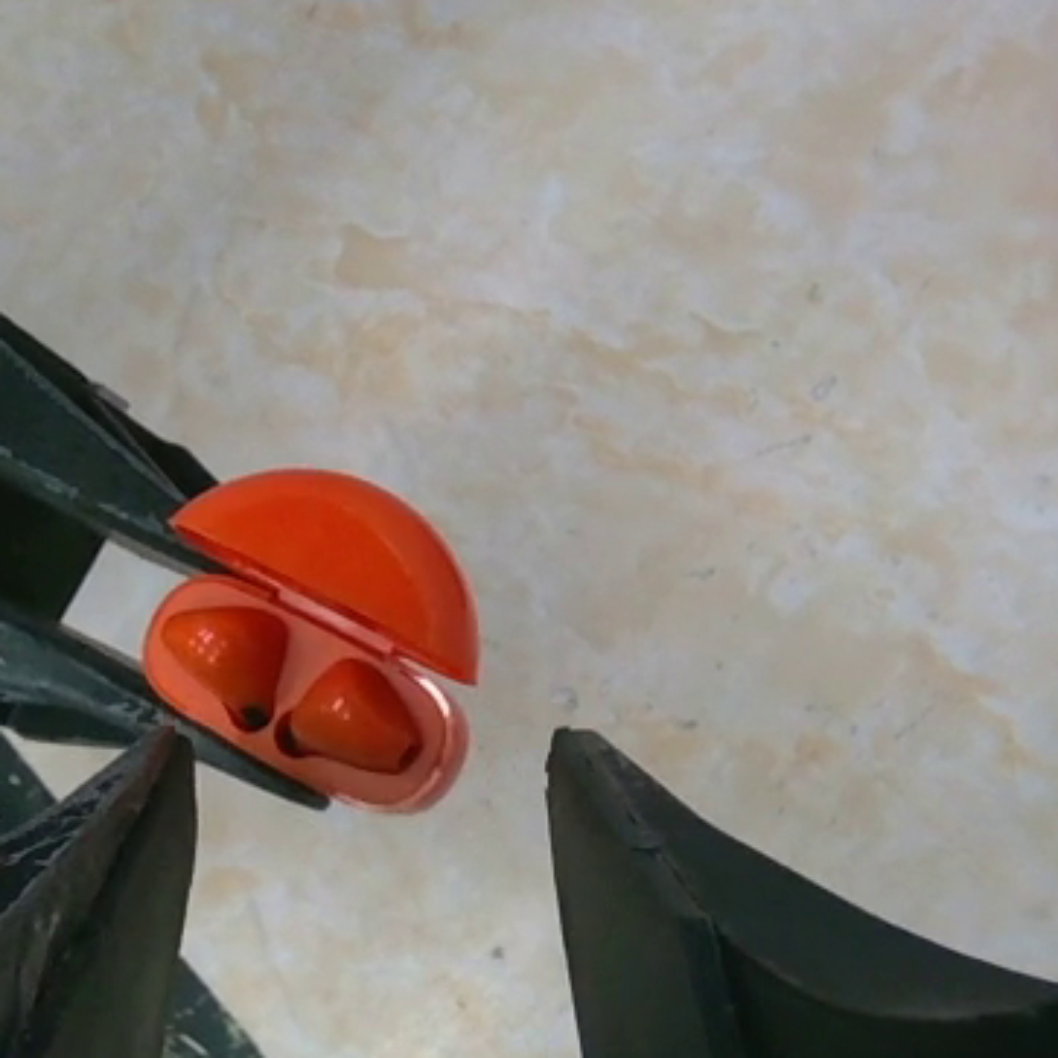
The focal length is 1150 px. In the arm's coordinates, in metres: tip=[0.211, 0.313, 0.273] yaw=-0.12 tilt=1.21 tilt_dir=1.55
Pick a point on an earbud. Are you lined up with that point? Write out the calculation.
Earbud: pixel (354, 718)
Going straight down, the gripper lands at: (379, 750)
Error right in the picture ≈ -0.002 m
Error up in the picture ≈ 0.004 m
Picture right, in the arm's axes = (cos(yaw), sin(yaw)) = (cos(-0.12), sin(-0.12)) = (0.993, -0.120)
Picture up, in the arm's axes = (-sin(yaw), cos(yaw)) = (0.120, 0.993)
Move = error right × picture right + error up × picture up = -0.002 × (0.993, -0.120) + 0.004 × (0.120, 0.993) = (-0.002, 0.004) m
Goal = tip + move = (0.211, 0.313) + (-0.002, 0.004) = (0.209, 0.317) m
Distance to move = √((-0.002)² + 0.004²) = 0.004 m
Lined up (within 0.02 m)? 0.004 < 0.02, so yes
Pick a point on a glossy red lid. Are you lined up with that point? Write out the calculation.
Glossy red lid: pixel (322, 534)
Going straight down, the gripper lands at: (379, 750)
Error right in the picture ≈ -0.003 m
Error up in the picture ≈ 0.025 m
Picture right, in the arm's axes = (cos(yaw), sin(yaw)) = (cos(-0.12), sin(-0.12)) = (0.993, -0.120)
Picture up, in the arm's axes = (-sin(yaw), cos(yaw)) = (0.120, 0.993)
Move = error right × picture right + error up × picture up = -0.003 × (0.993, -0.120) + 0.025 × (0.120, 0.993) = (0.000, 0.025) m
Goal = tip + move = (0.211, 0.313) + (0.000, 0.025) = (0.211, 0.338) m
Distance to move = √(0.000² + 0.025²) = 0.025 m
Lined up (within 0.02 m)? 0.025 ≥ 0.02, so no
